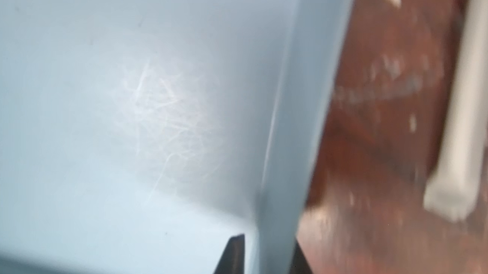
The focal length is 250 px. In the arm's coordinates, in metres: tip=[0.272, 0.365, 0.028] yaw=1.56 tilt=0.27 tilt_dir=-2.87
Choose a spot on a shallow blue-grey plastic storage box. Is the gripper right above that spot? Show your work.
Shallow blue-grey plastic storage box: pixel (128, 19)
Going straight down, the gripper lands at: (266, 226)
Gap right in the picture: about -0.049 m
Gap up in the picture: about 0.078 m
Picture right, in the arm's axes = (cos(yaw), sin(yaw)) = (cos(1.56), sin(1.56)) = (0.011, 1.000)
Picture up, in the arm's axes = (-sin(yaw), cos(yaw)) = (-1.000, 0.011)
Move = gap right * picture right + gap up * picture up = -0.049 * (0.011, 1.000) + 0.078 * (-1.000, 0.011) = (-0.079, -0.048) m
New position = tip + move = (0.272, 0.365) + (-0.079, -0.048) = (0.193, 0.317) m
Distance to move = sqrt((-0.079)^2 + (-0.048)^2) = 0.092 m
Lined up (within 0.02 m)? 0.092 >= 0.02, so no
